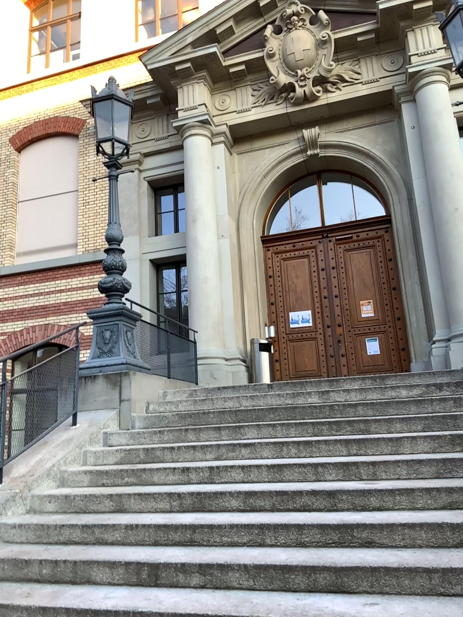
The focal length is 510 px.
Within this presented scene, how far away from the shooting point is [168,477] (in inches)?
152

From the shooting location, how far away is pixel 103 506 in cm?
360

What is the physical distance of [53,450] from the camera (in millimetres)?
4320

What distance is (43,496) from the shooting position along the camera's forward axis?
12.6ft

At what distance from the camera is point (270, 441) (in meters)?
4.22

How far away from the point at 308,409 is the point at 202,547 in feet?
6.53

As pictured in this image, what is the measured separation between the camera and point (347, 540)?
112 inches

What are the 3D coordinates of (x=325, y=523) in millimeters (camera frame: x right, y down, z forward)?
(555, 1291, 2994)

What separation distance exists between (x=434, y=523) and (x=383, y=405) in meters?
1.71

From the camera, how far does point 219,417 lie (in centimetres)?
489

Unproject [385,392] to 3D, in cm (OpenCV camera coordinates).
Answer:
(142, 83, 470)

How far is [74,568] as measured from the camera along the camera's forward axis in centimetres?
294

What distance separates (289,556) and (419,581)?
64 cm

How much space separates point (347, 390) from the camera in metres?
4.94

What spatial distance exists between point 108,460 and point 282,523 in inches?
71.9

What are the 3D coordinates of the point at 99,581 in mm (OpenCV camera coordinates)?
(-724, 1536, 2822)
